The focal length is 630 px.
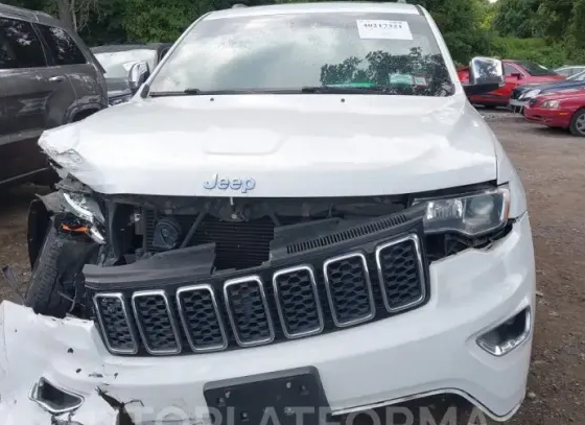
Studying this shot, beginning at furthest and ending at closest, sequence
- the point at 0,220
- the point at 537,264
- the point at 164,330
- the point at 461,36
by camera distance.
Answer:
the point at 461,36 > the point at 0,220 > the point at 537,264 > the point at 164,330

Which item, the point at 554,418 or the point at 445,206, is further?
the point at 554,418

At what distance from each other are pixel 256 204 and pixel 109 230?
574 millimetres

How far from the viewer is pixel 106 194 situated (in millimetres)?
2194

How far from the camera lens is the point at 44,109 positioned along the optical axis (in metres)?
5.47

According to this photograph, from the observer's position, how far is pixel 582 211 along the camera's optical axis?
6205mm

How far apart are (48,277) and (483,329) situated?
1562mm

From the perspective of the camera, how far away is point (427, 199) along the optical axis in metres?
2.09

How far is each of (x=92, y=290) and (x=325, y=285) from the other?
0.77 metres

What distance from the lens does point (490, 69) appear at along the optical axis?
3.93m

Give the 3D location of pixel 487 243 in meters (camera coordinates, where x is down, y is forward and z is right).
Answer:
(0.11, 2.16, 0.66)

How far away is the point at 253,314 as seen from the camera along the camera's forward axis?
6.52ft

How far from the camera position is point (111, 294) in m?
2.02

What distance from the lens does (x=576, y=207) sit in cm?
637

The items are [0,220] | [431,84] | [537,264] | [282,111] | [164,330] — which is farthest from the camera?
[0,220]

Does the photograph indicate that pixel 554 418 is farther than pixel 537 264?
No

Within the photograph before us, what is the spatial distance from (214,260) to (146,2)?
20.3 m

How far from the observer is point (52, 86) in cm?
559

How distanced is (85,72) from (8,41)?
0.92 m

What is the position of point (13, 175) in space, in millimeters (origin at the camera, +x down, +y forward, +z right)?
(-301, 5108, -2304)

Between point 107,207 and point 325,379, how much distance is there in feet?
3.31

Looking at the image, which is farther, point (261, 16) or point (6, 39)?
point (6, 39)

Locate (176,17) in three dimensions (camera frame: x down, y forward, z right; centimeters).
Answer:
(-643, 2055, -384)
